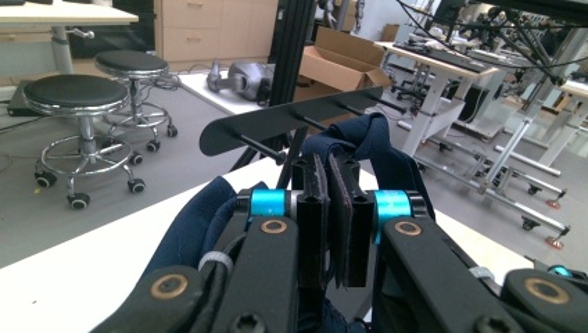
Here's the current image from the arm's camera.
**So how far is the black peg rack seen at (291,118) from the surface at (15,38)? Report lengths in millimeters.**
approx 1745 millimeters

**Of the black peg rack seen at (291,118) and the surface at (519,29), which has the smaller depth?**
The black peg rack seen at (291,118) is closest.

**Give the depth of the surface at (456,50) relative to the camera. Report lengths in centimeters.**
It's roughly 184.3 centimeters from the lens.

